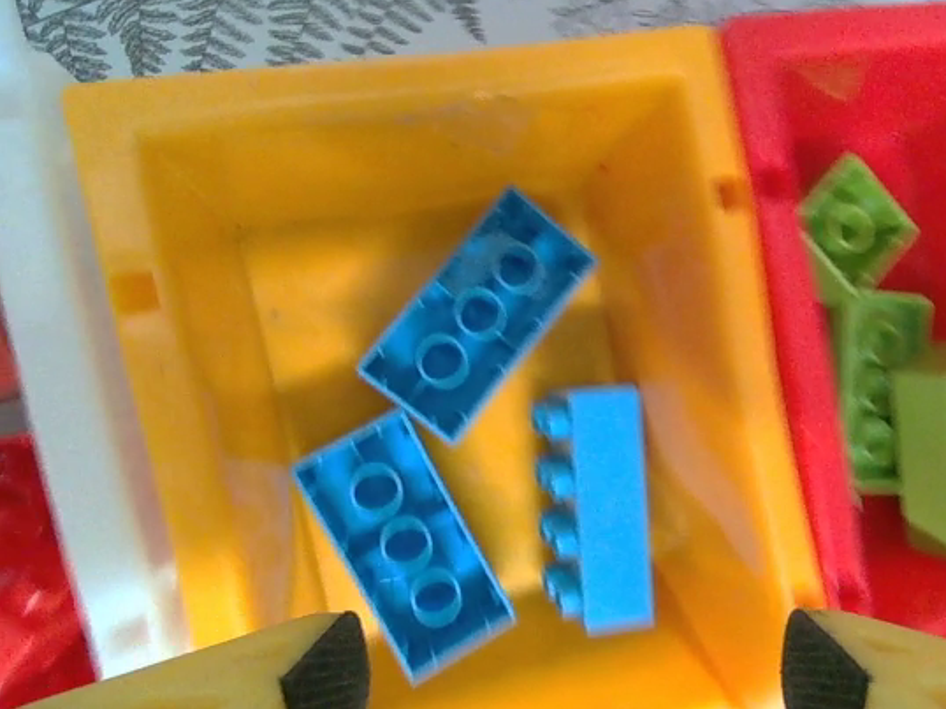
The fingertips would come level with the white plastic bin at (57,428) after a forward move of 0.03 meters.
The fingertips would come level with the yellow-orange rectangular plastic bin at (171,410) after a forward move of 0.03 meters.
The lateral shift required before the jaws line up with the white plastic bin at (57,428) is 0.08 meters to the left.
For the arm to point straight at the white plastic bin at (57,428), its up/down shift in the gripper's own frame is 0.02 meters up.
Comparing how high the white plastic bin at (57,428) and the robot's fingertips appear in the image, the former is higher.
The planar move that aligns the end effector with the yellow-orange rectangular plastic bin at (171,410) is 0.07 meters to the left and 0.02 meters up.
